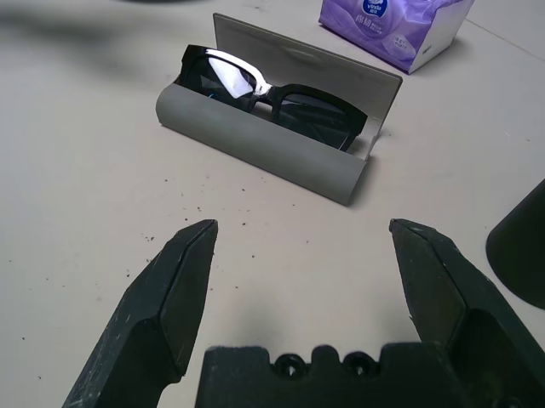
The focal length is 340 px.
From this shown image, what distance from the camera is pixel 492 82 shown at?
1.081ft

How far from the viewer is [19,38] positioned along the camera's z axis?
294 millimetres

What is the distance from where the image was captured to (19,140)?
224mm

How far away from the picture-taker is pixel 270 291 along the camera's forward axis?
17.9 cm

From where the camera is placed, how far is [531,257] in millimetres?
176

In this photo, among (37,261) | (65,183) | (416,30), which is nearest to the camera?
(37,261)

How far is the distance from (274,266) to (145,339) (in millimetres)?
119

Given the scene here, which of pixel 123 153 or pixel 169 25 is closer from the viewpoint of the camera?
pixel 123 153

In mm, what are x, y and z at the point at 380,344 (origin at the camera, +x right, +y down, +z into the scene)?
(57, 72, 169)

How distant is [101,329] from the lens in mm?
159

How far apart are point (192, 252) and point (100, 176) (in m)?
0.147

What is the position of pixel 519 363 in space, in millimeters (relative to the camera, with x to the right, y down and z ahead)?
(49, 31, 65)

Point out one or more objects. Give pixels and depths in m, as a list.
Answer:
- black sunglasses (267,90): 0.234 m

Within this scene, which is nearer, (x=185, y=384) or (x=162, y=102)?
(x=185, y=384)

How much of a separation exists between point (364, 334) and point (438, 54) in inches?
12.25

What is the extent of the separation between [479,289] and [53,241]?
0.198 m

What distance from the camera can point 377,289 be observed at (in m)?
0.187

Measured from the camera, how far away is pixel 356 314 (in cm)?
17.7
